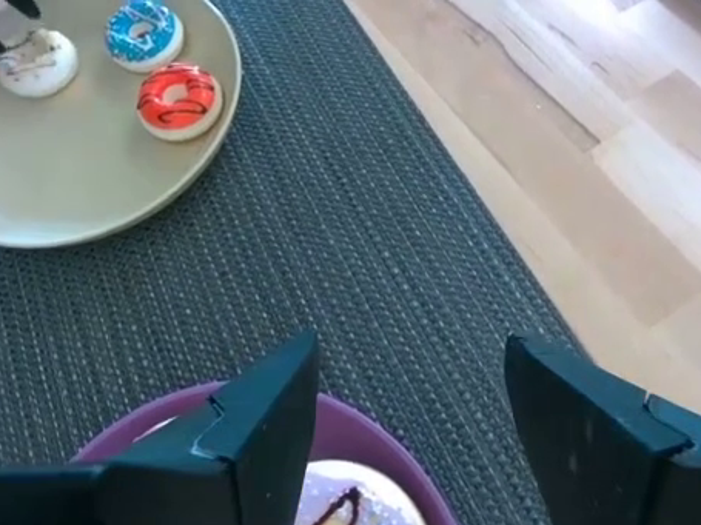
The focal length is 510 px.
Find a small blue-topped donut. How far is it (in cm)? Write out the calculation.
Pixel: (147, 33)
Edge pixels: (107, 36), (184, 36)
Size in pixels = 184 − 107 = 77 px
Physical size ≈ 4.8 cm
Depth = focal length × physical size ÷ size in pixels = 510 × 4.8 ÷ 77 = 31.8 cm
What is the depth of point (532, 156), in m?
0.289
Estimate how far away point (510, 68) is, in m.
0.313
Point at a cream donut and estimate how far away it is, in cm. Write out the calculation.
Pixel: (36, 68)
Edge pixels: (8, 88), (70, 42)
Size in pixels = √((70 − 8)² + (88 − 42)²) = 77 px
Physical size ≈ 4.7 cm
Depth = focal length × physical size ÷ size in pixels = 510 × 4.7 ÷ 77 = 31.1 cm
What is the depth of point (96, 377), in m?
0.256
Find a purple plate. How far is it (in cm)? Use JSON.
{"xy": [352, 439], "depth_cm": 21.2}
